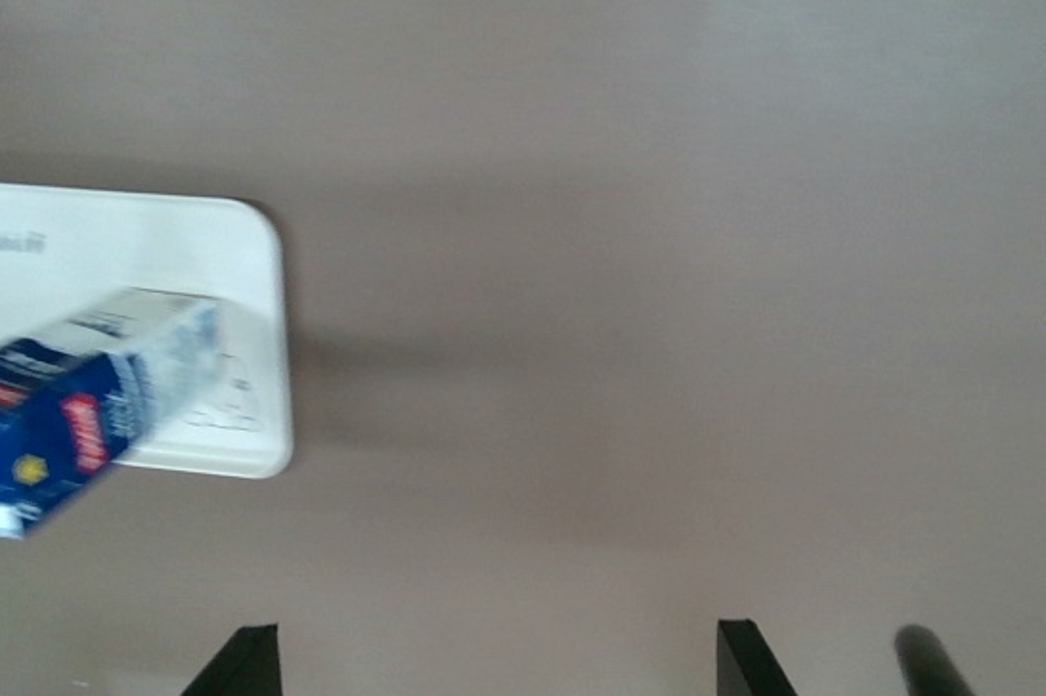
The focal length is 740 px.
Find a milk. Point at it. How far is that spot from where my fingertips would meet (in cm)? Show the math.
Where the fingertips would meet: pixel (499, 633), depth ≈ 16.4 cm
Milk: pixel (44, 421), depth ≈ 39.7 cm
Ahead = object depth − fingertip depth = 39.7 − 16.4 = 23.3 cm
Right of the fingertips ≈ -26.2 cm
Down from the fingertips ≈ -2.9 cm
Distance = √(ahead² + right² + down²) = √(23.3² + (-26.2)² + (-2.9)²) = 35.2 cm
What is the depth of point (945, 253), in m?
0.486
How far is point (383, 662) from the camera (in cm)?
65.3
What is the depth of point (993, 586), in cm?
56.3
